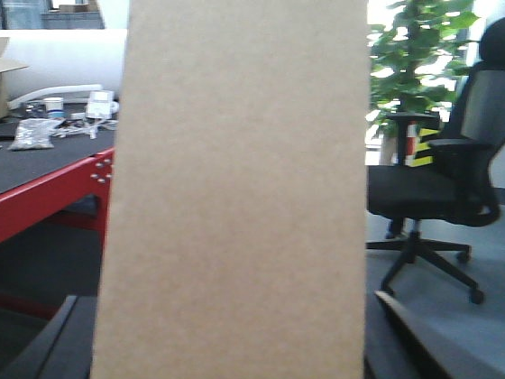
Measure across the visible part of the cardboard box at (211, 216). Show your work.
True size ≈ 4.7 cm
Opposite edges: (109, 214), (364, 219)
Size in pixels = √((364 − 109)² + (219 − 214)²) = 255 px
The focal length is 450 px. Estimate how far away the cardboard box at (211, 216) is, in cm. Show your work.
Depth = focal length × true size ÷ size in pixels = 450 × 4.7 ÷ 255 = 8.3 cm
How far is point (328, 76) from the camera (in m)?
0.083
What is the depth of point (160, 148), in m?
0.082
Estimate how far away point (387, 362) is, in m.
0.084
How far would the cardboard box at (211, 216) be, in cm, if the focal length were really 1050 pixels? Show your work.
Depth = focal length × true size ÷ size in pixels = 1050 × 4.7 ÷ 255 = 19.4 cm
